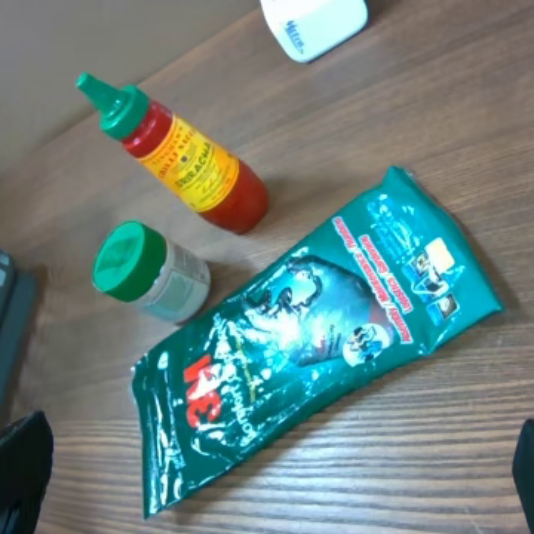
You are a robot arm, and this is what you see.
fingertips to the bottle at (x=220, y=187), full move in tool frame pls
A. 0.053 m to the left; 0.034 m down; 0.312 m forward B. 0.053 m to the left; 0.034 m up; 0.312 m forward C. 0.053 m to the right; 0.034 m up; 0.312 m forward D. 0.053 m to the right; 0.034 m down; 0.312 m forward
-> A
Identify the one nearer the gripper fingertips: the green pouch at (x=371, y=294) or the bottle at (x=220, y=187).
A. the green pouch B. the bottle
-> A
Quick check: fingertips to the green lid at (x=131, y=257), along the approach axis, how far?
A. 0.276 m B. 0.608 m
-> A
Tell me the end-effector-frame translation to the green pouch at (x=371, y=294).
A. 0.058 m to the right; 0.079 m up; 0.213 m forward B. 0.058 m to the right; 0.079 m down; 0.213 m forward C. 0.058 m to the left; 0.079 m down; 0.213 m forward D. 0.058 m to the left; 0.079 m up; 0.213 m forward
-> B
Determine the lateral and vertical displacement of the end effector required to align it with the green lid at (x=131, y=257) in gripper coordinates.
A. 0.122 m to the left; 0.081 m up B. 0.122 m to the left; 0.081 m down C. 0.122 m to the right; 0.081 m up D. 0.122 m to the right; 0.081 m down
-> B
